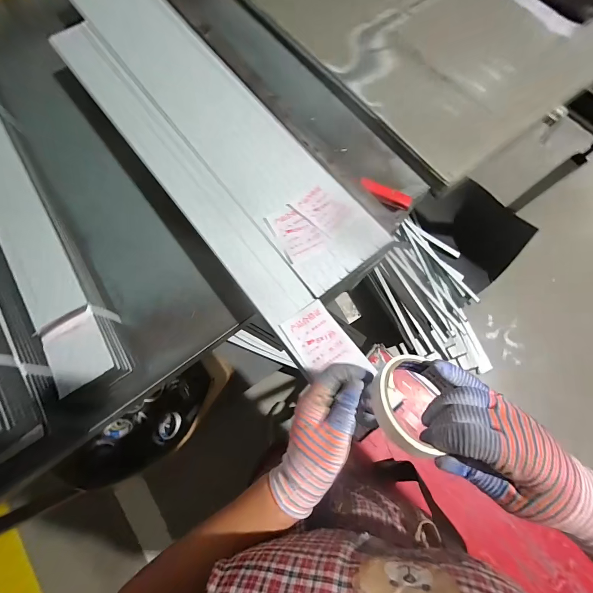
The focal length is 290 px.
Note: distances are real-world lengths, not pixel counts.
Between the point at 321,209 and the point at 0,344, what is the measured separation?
546 millimetres

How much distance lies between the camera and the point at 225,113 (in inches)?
23.58

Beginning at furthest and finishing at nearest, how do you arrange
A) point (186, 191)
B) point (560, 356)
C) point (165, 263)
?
point (560, 356), point (165, 263), point (186, 191)

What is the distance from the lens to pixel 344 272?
487mm

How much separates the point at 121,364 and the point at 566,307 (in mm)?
1958

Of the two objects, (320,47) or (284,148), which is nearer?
(284,148)

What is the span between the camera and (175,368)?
541 mm

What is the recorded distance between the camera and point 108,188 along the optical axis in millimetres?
631

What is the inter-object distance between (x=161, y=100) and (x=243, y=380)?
0.99 metres

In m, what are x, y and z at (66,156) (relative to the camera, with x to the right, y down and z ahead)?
(-0.504, -0.307, 0.645)

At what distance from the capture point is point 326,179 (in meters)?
0.55

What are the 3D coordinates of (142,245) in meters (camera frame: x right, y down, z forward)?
(-0.313, -0.105, 0.600)

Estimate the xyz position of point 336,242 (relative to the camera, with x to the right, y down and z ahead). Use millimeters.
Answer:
(68, -93, 501)

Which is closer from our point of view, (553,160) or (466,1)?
(466,1)

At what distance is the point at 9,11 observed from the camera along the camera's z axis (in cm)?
71.8

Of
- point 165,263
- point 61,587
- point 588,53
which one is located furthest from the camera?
point 61,587

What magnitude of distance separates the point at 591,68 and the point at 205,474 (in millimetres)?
1815

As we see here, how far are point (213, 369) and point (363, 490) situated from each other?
2.135ft

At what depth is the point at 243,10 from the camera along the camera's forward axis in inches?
31.62

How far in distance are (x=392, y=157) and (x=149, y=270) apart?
0.59 m

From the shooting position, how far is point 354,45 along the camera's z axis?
29.07 inches

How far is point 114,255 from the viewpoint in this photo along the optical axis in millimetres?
586

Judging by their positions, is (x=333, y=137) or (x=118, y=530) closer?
(x=333, y=137)
